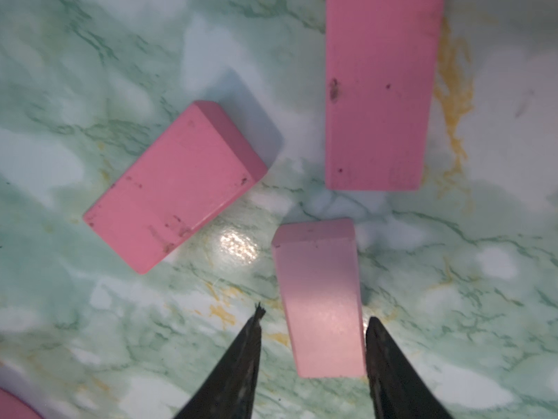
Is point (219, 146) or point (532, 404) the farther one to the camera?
point (532, 404)

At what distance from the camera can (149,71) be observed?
0.273 ft

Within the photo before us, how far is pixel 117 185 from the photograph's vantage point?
0.083 m

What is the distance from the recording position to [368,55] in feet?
0.190

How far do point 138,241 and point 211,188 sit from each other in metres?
0.034

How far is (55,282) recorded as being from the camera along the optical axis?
12.7 centimetres

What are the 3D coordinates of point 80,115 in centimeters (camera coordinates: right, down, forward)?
(-7.1, -3.2, 9.4)

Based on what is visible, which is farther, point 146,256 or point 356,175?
point 146,256

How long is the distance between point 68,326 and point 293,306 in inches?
4.88

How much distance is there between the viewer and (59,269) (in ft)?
0.405

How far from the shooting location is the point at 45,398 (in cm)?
16.3

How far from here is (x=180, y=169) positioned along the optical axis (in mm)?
77

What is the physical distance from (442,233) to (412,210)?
1.5cm

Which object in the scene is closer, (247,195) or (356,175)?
(356,175)

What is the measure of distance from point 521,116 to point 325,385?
137 mm

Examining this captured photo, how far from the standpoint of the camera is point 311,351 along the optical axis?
93 mm

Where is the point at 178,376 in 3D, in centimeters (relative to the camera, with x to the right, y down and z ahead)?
(-5.2, 8.3, 13.8)

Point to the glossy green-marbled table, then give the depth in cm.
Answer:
(506, 290), 8.6 cm
